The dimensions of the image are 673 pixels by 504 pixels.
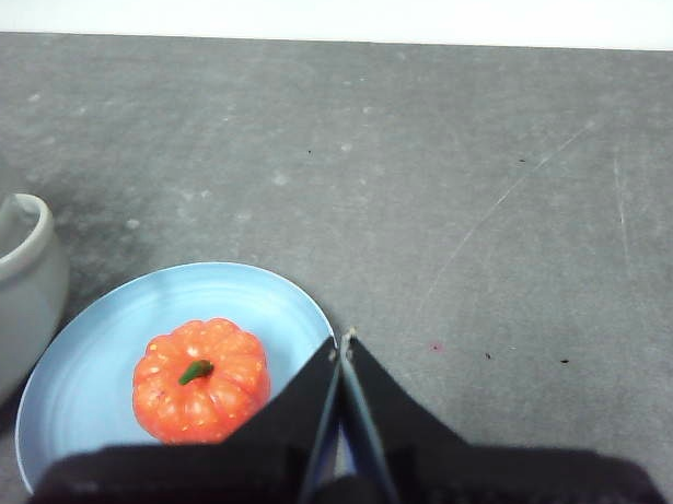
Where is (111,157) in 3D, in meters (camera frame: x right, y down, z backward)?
(-0.237, -0.099, -0.526)

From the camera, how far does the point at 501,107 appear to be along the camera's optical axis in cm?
58.4

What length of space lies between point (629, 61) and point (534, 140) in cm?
25.7

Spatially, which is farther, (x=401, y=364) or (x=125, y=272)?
(x=125, y=272)

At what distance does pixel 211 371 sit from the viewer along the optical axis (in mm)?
281

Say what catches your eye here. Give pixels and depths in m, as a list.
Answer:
- pumpkin (202, 381): 0.277 m
- plate (80, 376): 0.338 m

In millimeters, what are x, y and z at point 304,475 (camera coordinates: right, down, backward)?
(-5, 33, -73)

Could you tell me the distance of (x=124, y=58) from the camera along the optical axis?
69.1 cm

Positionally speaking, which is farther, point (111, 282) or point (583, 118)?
point (583, 118)

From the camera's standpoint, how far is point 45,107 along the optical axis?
0.600 metres

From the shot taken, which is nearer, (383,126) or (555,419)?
(555,419)

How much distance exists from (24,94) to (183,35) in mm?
238

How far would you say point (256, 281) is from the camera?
1.241 feet

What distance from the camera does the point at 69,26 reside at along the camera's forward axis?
2.483 ft

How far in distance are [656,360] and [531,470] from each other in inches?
14.07

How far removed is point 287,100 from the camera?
0.605m

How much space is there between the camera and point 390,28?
2.323ft

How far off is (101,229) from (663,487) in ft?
1.519
